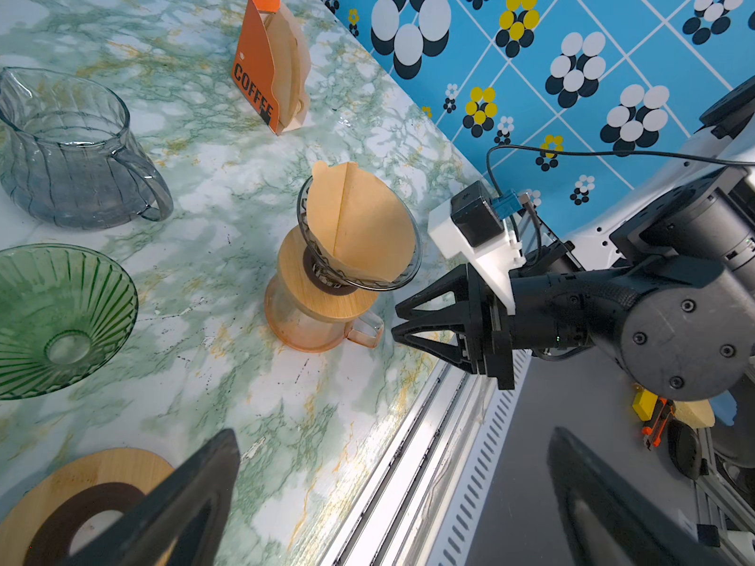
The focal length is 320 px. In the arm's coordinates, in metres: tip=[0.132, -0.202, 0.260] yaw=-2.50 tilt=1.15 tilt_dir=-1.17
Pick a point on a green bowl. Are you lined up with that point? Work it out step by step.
Green bowl: pixel (26, 319)
Going straight down, the gripper lands at: (249, 487)
Offset right in the image ≈ -0.184 m
Offset up in the image ≈ 0.093 m
Image right, in the arm's axes = (cos(yaw), sin(yaw)) = (cos(-2.50), sin(-2.50)) = (-0.801, -0.598)
Image up, in the arm's axes = (-sin(yaw), cos(yaw)) = (0.598, -0.801)
Move = offset right × image right + offset up × image up = -0.184 × (-0.801, -0.598) + 0.093 × (0.598, -0.801) = (0.203, 0.036) m
Target = tip + move = (0.132, -0.202) + (0.203, 0.036) = (0.335, -0.166) m
Length of the move = √(0.203² + 0.036²) = 0.206 m
Lined up (within 0.02 m)? 0.206 ≥ 0.02, so no
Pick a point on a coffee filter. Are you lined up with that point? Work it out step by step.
Coffee filter: pixel (360, 220)
Going straight down, the gripper lands at: (249, 487)
Offset right in the image ≈ 0.030 m
Offset up in the image ≈ 0.185 m
Image right, in the arm's axes = (cos(yaw), sin(yaw)) = (cos(-2.50), sin(-2.50)) = (-0.801, -0.598)
Image up, in the arm's axes = (-sin(yaw), cos(yaw)) = (0.598, -0.801)
Move = offset right × image right + offset up × image up = 0.030 × (-0.801, -0.598) + 0.185 × (0.598, -0.801) = (0.087, -0.166) m
Target = tip + move = (0.132, -0.202) + (0.087, -0.166) = (0.219, -0.368) m
Length of the move = √(0.087² + (-0.166)²) = 0.187 m
Lined up (within 0.02 m)? 0.187 ≥ 0.02, so no
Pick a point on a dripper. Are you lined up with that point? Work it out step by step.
Dripper: pixel (387, 283)
Going straight down, the gripper lands at: (249, 487)
Offset right in the image ≈ 0.044 m
Offset up in the image ≈ 0.113 m
Image right, in the arm's axes = (cos(yaw), sin(yaw)) = (cos(-2.50), sin(-2.50)) = (-0.801, -0.598)
Image up, in the arm's axes = (-sin(yaw), cos(yaw)) = (0.598, -0.801)
Move = offset right × image right + offset up × image up = 0.044 × (-0.801, -0.598) + 0.113 × (0.598, -0.801) = (0.032, -0.117) m
Target = tip + move = (0.132, -0.202) + (0.032, -0.117) = (0.164, -0.319) m
Length of the move = √(0.032² + (-0.117)²) = 0.121 m
Lined up (within 0.02 m)? 0.121 ≥ 0.02, so no
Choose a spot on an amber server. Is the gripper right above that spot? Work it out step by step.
Amber server: pixel (301, 330)
Going straight down, the gripper lands at: (249, 487)
Offset right in the image ≈ 0.012 m
Offset up in the image ≈ 0.118 m
Image right, in the arm's axes = (cos(yaw), sin(yaw)) = (cos(-2.50), sin(-2.50)) = (-0.801, -0.598)
Image up, in the arm's axes = (-sin(yaw), cos(yaw)) = (0.598, -0.801)
Move = offset right × image right + offset up × image up = 0.012 × (-0.801, -0.598) + 0.118 × (0.598, -0.801) = (0.061, -0.102) m
Target = tip + move = (0.132, -0.202) + (0.061, -0.102) = (0.193, -0.304) m
Length of the move = √(0.061² + (-0.102)²) = 0.119 m
Lined up (within 0.02 m)? 0.119 ≥ 0.02, so no
